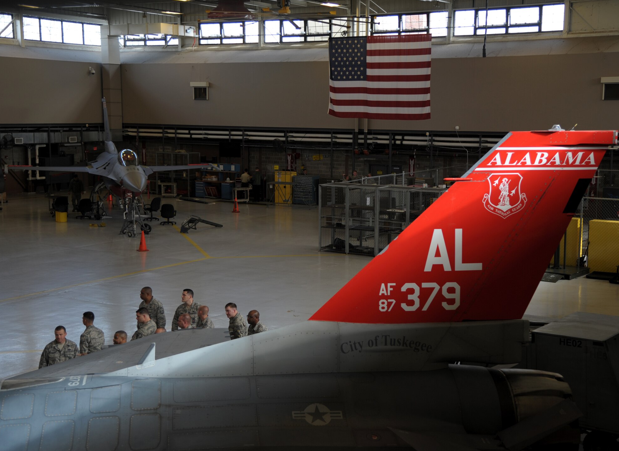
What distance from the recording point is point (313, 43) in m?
35.3

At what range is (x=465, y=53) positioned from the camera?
99.0ft

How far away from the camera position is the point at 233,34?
3811 centimetres

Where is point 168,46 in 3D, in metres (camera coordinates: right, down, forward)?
(-8.92, -11.30, 39.94)

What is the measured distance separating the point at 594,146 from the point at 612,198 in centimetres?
1501

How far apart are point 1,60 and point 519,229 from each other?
34.8m

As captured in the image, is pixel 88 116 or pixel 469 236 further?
pixel 88 116

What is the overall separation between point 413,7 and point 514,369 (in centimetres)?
2854

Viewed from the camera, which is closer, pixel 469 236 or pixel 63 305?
pixel 469 236

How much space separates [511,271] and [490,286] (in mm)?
253

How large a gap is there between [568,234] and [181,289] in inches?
450

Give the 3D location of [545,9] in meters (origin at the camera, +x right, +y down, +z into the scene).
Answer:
(10.95, -9.99, 29.26)

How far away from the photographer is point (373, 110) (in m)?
25.7

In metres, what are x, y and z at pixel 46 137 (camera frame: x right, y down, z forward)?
(-15.48, -5.20, 37.10)

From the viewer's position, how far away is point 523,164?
232 inches

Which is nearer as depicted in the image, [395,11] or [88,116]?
[395,11]

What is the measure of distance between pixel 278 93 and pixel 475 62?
427 inches

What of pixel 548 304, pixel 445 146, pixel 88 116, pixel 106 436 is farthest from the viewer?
pixel 88 116

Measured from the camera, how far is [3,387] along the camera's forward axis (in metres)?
5.90

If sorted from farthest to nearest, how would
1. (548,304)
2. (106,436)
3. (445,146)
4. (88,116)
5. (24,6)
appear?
(88,116), (445,146), (24,6), (548,304), (106,436)

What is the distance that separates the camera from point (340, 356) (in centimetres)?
605

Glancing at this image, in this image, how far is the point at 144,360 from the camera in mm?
6154

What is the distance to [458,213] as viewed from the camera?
19.4 ft
